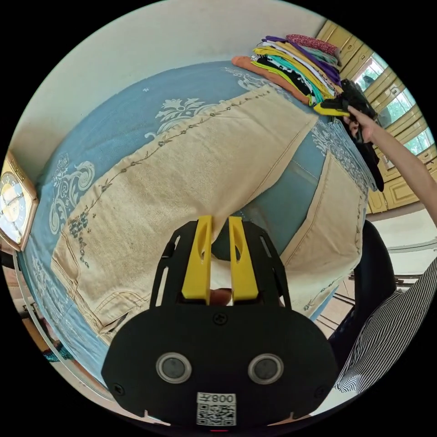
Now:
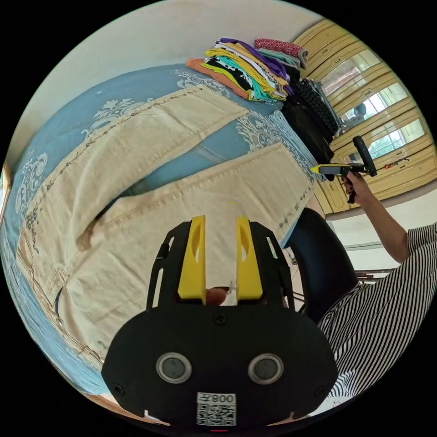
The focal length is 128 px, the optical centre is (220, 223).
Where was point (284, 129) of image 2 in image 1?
[343, 139]
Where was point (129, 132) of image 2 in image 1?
[217, 136]
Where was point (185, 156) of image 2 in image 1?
[286, 174]
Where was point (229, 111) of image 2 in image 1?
[301, 120]
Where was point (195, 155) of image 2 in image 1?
[294, 174]
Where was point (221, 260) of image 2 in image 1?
[318, 278]
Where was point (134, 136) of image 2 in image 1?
[225, 143]
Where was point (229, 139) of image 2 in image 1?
[313, 154]
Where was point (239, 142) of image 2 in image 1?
[320, 157]
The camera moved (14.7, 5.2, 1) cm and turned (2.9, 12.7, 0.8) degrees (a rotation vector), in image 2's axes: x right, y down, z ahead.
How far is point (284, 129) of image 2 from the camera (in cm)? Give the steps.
Match in image 1: (343, 139)
Lens distortion: too large to triangulate
Estimated depth ~ 38.4 cm
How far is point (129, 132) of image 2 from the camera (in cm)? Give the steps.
Match in image 1: (217, 136)
Lens distortion: too large to triangulate
Estimated depth ~ 20.0 cm
